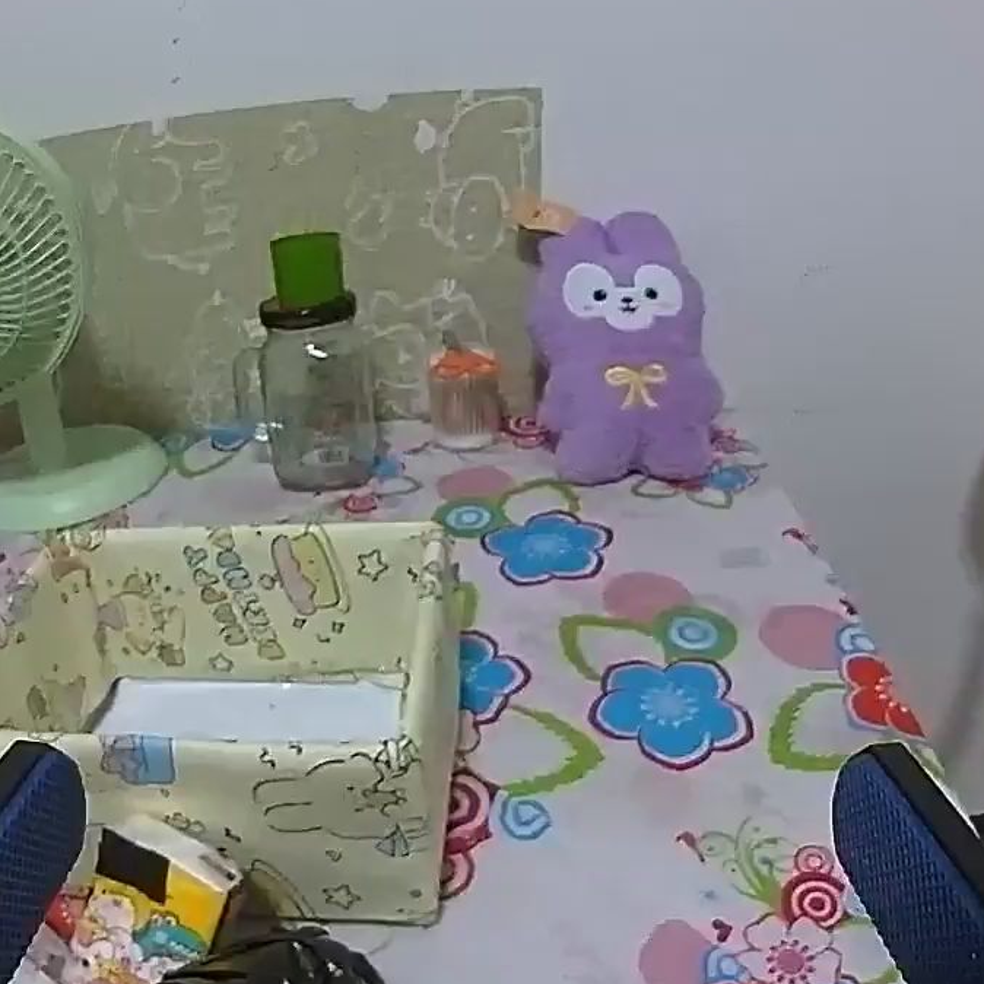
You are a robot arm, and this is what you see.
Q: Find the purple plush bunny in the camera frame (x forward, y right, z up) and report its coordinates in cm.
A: [65.4, 11.7, 14.4]
